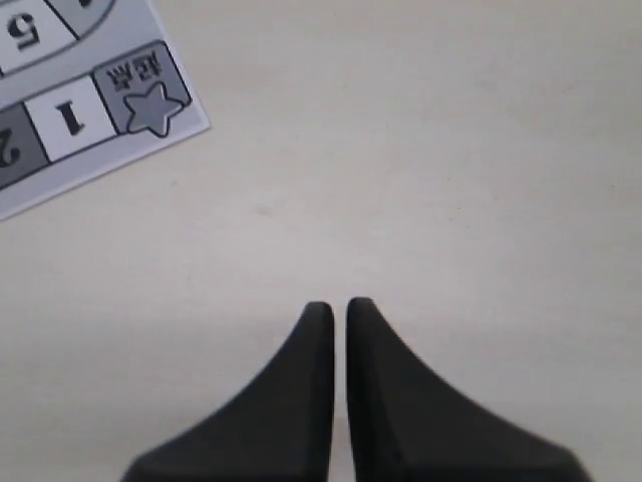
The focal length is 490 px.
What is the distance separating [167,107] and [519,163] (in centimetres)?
23.7

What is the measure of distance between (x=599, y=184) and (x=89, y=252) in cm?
33.7

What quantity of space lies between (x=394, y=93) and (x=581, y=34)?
0.452 ft

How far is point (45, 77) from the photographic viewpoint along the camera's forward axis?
0.326m

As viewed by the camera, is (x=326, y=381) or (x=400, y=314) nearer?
(x=326, y=381)

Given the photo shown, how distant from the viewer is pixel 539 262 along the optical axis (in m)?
0.327

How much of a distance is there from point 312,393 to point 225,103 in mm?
282

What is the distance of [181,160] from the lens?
1.065 ft

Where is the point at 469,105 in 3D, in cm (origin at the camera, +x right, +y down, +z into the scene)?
(10.2, -7.8, 33.7)

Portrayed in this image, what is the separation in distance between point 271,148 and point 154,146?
2.98 inches

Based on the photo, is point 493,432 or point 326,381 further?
point 326,381

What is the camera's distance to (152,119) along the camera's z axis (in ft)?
1.071

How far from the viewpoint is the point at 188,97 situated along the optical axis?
0.329 m

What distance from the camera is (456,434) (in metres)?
0.061

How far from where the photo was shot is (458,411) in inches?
2.69

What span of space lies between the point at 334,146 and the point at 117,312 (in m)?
0.175

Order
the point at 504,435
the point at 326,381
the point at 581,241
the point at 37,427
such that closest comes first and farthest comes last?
the point at 504,435
the point at 326,381
the point at 37,427
the point at 581,241

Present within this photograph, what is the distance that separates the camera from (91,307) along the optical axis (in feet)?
1.023

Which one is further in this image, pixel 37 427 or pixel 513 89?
pixel 513 89

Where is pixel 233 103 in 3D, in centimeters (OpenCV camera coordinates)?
(-5.8, -7.8, 33.0)

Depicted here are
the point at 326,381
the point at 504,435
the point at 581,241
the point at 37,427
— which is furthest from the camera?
the point at 581,241

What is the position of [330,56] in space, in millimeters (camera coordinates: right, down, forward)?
(7, -112, 336)

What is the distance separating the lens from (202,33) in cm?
33.4
